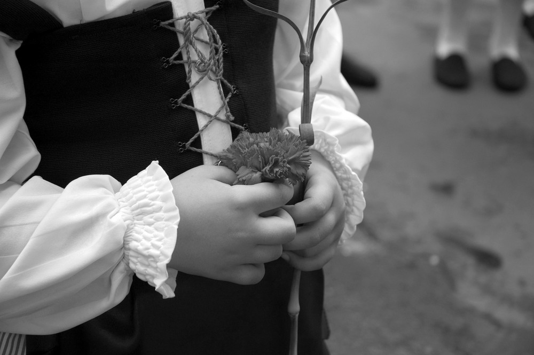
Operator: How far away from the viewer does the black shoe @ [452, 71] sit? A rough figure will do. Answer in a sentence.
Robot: It's 183 cm away.
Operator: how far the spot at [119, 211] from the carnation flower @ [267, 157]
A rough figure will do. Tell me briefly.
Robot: About 10 cm apart.
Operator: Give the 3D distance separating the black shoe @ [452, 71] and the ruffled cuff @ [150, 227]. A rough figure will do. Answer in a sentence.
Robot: The distance is about 141 cm.
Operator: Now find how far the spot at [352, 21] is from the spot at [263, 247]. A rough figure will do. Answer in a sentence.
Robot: They're about 173 cm apart.
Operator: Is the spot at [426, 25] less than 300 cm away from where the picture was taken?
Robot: Yes
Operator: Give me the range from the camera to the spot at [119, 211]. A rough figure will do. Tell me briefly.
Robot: Roughly 54 cm.
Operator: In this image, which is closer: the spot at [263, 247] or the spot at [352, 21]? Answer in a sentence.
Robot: Pretty sure it's the spot at [263, 247].
